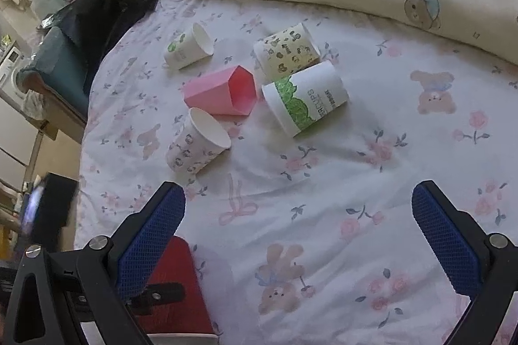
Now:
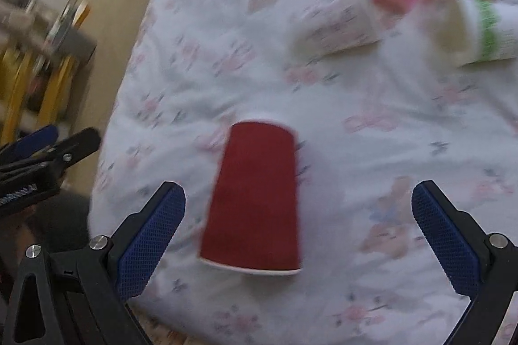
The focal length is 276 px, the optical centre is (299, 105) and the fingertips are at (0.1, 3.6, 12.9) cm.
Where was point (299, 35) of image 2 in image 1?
[171, 167]
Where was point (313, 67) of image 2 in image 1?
[190, 186]
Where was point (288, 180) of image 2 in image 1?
[192, 275]
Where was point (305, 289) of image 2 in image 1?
out of view
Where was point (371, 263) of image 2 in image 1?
[273, 320]
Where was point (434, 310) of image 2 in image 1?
out of view
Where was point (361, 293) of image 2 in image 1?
out of view
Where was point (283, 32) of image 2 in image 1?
[166, 167]
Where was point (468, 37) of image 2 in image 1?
[275, 116]
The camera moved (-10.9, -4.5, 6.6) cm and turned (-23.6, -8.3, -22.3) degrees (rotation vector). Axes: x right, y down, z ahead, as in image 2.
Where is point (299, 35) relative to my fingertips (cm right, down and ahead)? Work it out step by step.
In image 1: (171, 167)
Lens distortion: too large to triangulate
Depth by eye: about 25.6 cm
Right of the camera = (x - centre x) * depth / focal length = (299 - 299) * 25.6 / 276 = 0.0 cm
Down from the camera = (y - centre y) * depth / focal length = (35 - 105) * 25.6 / 276 = -6.5 cm
From the fingertips = (right, down, depth) - fingertips = (0.0, -6.5, 25.6) - (0.1, 3.6, 12.9) = (-0.1, -10.1, 12.7) cm
Is that point where the fingertips would close? no
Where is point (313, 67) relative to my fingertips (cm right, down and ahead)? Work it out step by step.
In image 1: (190, 186)
Lens distortion: too large to triangulate
Depth by eye: about 28.3 cm
Right of the camera = (x - centre x) * depth / focal length = (313 - 299) * 28.3 / 276 = 1.4 cm
Down from the camera = (y - centre y) * depth / focal length = (67 - 105) * 28.3 / 276 = -3.9 cm
From the fingertips = (right, down, depth) - fingertips = (1.4, -3.9, 28.3) - (0.1, 3.6, 12.9) = (1.3, -7.5, 15.4) cm
Is that point where the fingertips would close? no
